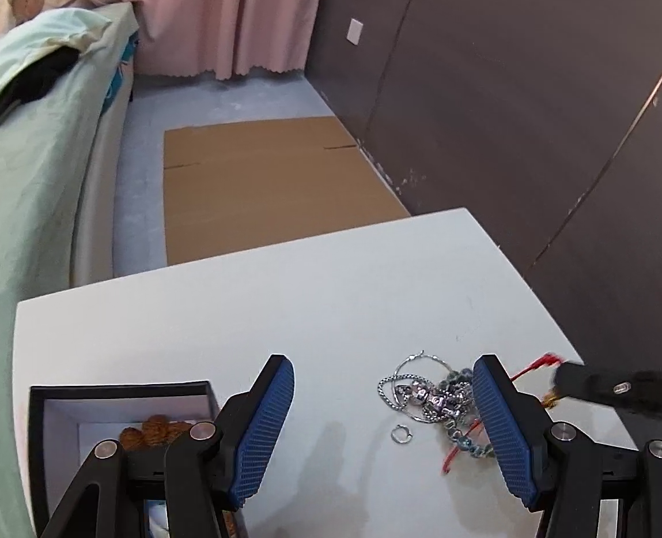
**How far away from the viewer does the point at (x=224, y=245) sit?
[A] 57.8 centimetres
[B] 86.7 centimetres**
B

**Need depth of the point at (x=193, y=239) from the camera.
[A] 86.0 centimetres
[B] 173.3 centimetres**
A

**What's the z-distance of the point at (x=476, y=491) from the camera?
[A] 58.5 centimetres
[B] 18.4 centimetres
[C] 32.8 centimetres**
B

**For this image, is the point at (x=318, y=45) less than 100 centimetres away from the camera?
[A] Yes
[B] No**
B

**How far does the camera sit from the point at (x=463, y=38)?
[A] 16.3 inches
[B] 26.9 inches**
B

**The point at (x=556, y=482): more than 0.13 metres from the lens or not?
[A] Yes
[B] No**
B

